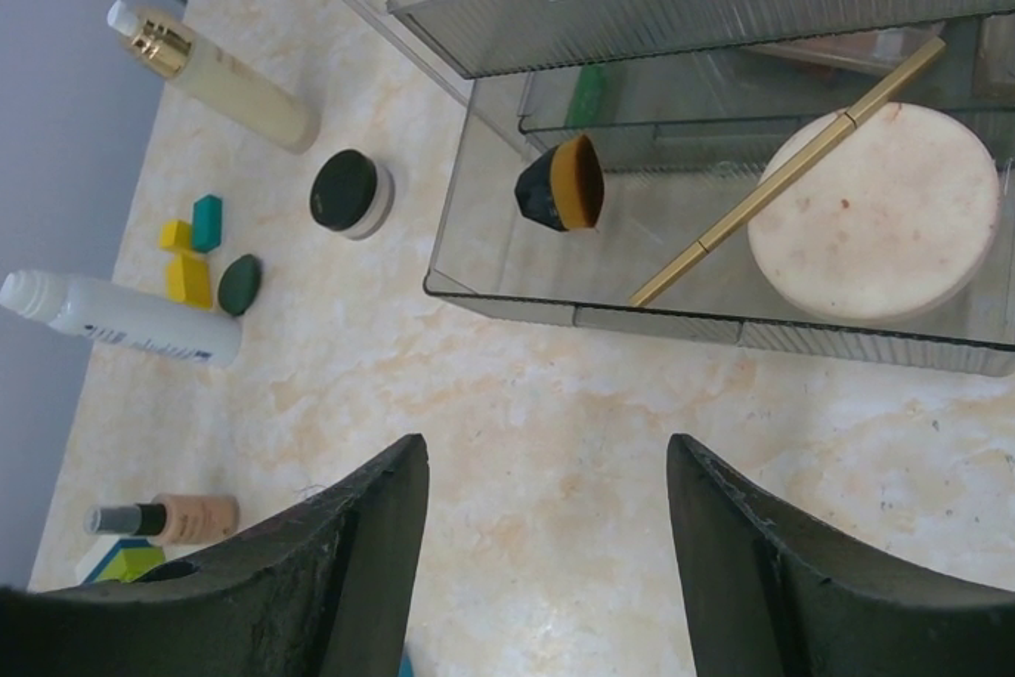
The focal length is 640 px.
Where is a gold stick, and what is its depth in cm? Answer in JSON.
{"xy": [857, 114], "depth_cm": 24.5}
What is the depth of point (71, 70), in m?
0.686
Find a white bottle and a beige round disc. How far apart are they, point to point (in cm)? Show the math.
White bottle: pixel (92, 309), depth ≈ 43.9 cm
Beige round disc: pixel (870, 237), depth ≈ 24.0 cm
Gap across the image ≈ 44.5 cm
Depth gap = 43.9 - 24.0 = 19.9 cm
Total distance = √(gap across the image² + depth gap²) = √(44.5² + 19.9²) = 48.7 cm
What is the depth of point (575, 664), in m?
0.334
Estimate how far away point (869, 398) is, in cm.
29.2
